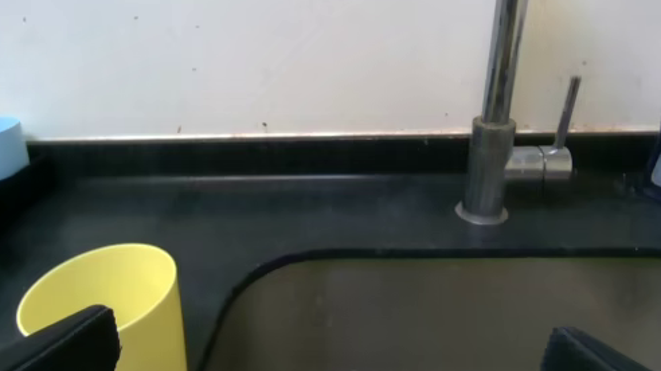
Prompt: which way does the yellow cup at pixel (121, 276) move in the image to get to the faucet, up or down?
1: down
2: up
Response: 2

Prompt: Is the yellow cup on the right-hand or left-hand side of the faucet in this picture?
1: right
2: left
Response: 2

